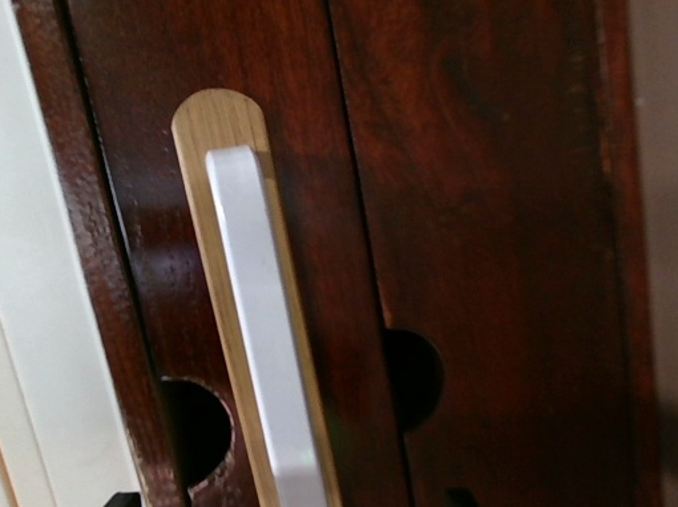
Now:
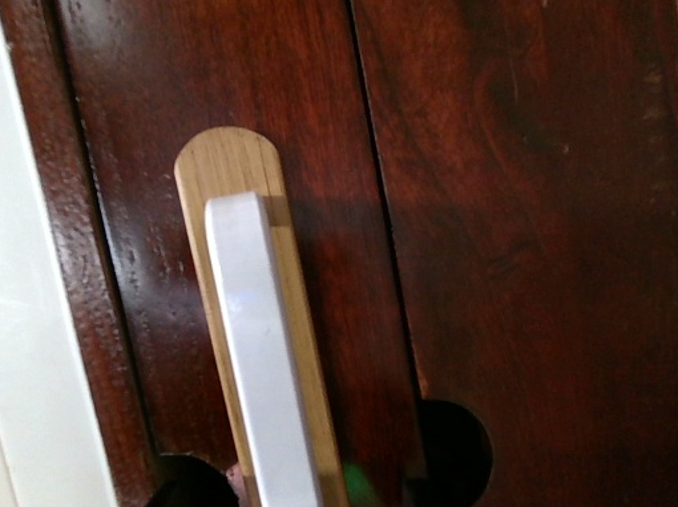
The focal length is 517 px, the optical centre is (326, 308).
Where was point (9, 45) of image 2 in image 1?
[15, 6]
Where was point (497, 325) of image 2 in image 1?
[448, 266]
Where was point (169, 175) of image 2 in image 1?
[166, 131]
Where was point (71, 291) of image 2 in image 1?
[78, 234]
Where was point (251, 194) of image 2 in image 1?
[246, 147]
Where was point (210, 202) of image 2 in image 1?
[210, 153]
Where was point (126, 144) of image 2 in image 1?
[127, 101]
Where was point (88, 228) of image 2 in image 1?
[93, 177]
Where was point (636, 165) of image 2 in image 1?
[562, 131]
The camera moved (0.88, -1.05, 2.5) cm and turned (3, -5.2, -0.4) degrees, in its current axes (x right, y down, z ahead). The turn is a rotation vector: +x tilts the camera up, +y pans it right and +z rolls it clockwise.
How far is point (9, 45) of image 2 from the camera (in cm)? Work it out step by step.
Match in image 1: (15, 6)
Lens distortion: small
Corrected for the turn = (15, 6) rotated by (-3, 5.2, 0.4) degrees = (85, 52)
Shift in x = 85 − 9 = 76 px
Pixels from centre = 85 − 326 = -241 px
Depth = (focal length × move right − pixels from centre × move ahead) / shift = (517 × 0.88 − (-241) × 2.5) / 76 = (454.96 − (-602.5)) / 76 = 1057.46 / 76 = 13.9 cm
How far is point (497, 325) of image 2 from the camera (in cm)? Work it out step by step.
Match in image 1: (448, 266)
Lens distortion: small
Corrected for the turn = (448, 266) rotated by (-3, 5.2, 0.4) degrees = (499, 293)
Shift in y = 293 − 325 = -32 px
Pixels from centre = 293 − 308 = -15 px
Depth = (focal length × move down − pixels from centre × move ahead) / shift = (517 × (-1.05) − (-15) × 2.5) / (-32) = (-542.85 − (-37.5)) / (-32) = -505.35 / (-32) = 15.8 cm
